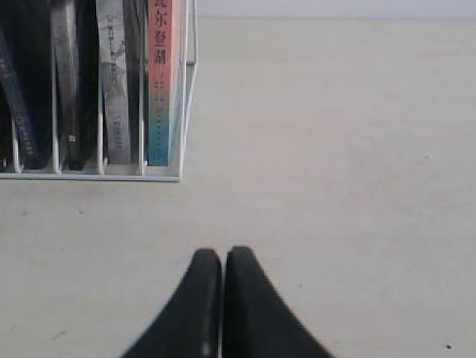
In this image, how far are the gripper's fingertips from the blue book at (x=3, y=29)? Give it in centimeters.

The gap between the jaw tips and the blue book at (x=3, y=29) is about 29.7 centimetres.

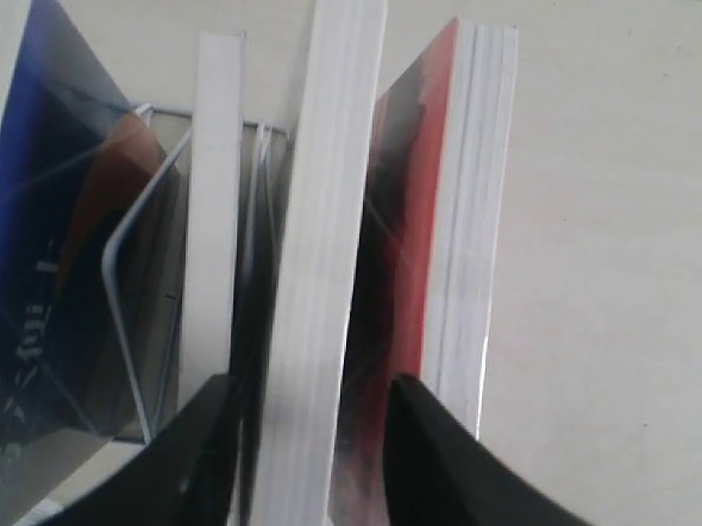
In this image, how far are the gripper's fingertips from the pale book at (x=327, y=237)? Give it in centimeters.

The gap between the jaw tips and the pale book is about 4.0 centimetres.

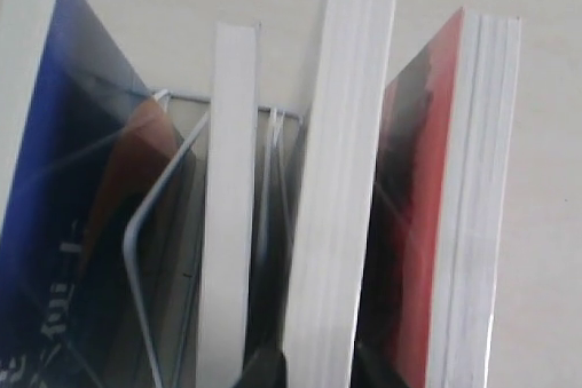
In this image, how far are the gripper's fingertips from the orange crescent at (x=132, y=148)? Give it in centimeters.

The gap between the jaw tips and the orange crescent at (x=132, y=148) is about 13.4 centimetres.

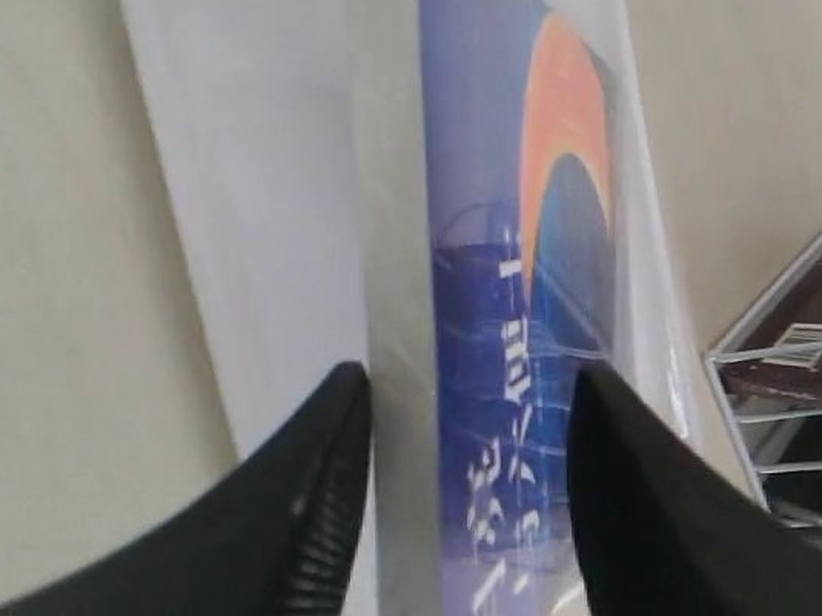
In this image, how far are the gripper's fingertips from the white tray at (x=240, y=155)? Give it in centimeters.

The gap between the jaw tips and the white tray at (x=240, y=155) is about 13.5 centimetres.

